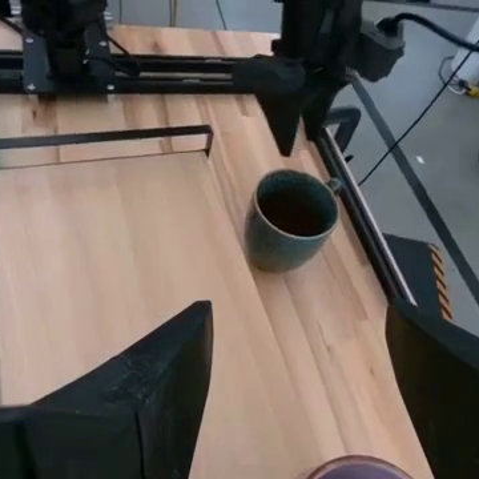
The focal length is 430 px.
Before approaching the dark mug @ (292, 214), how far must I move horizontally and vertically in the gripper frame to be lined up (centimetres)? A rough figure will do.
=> Move 2 centimetres right and 10 centimetres down.
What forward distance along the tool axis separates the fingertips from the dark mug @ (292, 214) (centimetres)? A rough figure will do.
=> Around 43 centimetres forward.
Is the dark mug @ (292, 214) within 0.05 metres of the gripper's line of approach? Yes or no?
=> no
